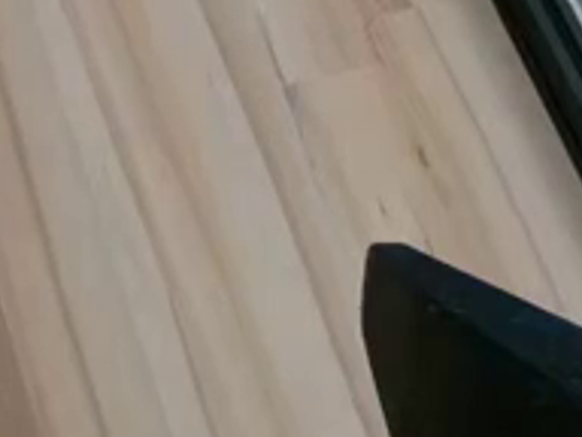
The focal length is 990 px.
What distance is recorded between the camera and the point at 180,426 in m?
0.36

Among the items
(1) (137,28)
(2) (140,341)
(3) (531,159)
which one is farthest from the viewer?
(3) (531,159)

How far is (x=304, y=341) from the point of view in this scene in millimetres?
387

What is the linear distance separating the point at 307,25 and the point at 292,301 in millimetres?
121

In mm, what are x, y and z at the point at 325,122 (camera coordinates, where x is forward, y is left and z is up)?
(419, -13, 40)

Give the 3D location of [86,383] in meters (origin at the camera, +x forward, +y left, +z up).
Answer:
(0.354, 0.074, -0.060)

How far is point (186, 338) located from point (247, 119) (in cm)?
9.4

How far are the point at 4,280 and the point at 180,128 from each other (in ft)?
0.31

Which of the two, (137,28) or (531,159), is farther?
(531,159)

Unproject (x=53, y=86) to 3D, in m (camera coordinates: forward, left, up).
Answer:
(0.383, 0.094, 0.052)

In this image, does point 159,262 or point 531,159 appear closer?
point 159,262

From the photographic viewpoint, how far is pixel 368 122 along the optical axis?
1.395ft

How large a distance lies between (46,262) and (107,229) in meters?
0.03

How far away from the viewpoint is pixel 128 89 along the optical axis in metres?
0.39

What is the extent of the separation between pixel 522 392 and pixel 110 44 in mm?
335

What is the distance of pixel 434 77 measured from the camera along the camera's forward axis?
443 millimetres

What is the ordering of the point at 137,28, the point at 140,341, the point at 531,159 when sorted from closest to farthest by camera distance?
the point at 140,341 → the point at 137,28 → the point at 531,159

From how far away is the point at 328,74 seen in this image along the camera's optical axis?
42.6cm

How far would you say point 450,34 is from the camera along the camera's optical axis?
452mm

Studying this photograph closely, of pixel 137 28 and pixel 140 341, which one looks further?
pixel 137 28

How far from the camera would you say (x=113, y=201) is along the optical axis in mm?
377

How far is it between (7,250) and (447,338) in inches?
11.32

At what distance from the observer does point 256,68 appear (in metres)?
0.41
